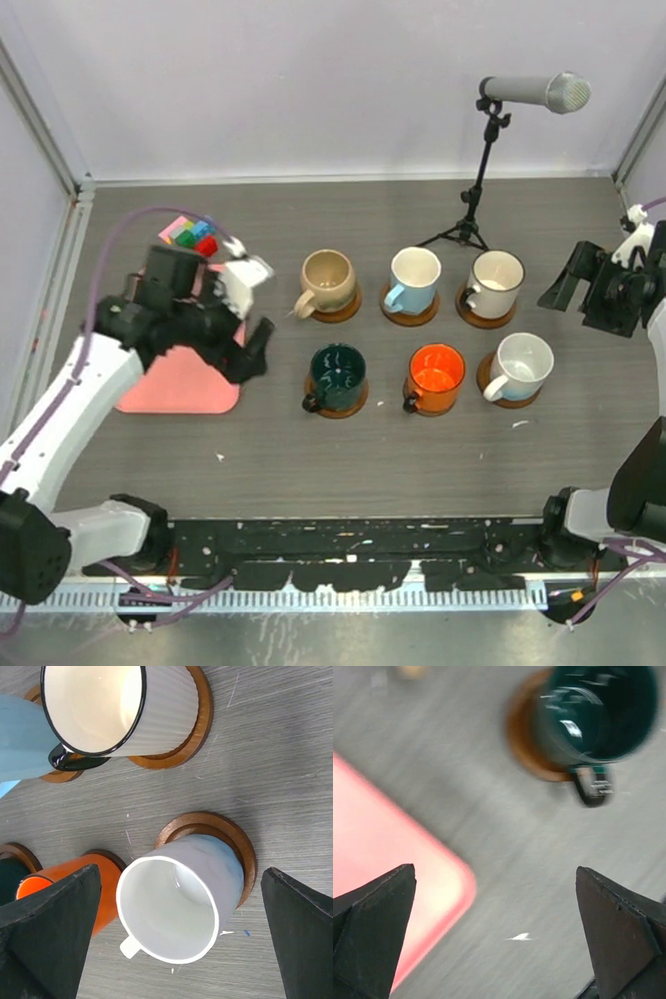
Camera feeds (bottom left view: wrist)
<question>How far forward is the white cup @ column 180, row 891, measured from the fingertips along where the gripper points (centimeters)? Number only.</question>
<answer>7.5</answer>
